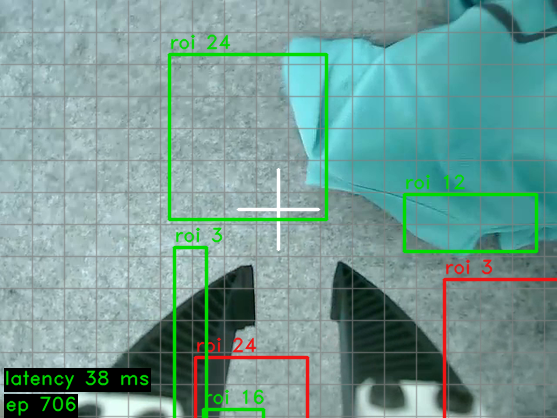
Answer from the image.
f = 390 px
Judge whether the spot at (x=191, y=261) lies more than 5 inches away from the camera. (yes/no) yes
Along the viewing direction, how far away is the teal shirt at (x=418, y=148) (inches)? 7
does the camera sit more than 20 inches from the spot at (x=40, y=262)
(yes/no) no
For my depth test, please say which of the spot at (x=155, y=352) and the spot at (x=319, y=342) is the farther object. spot at (x=319, y=342)
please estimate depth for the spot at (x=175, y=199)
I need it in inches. 9
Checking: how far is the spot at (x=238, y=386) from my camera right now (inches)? 10
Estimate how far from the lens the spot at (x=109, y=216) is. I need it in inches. 10
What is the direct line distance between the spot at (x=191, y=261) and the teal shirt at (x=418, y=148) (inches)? 6
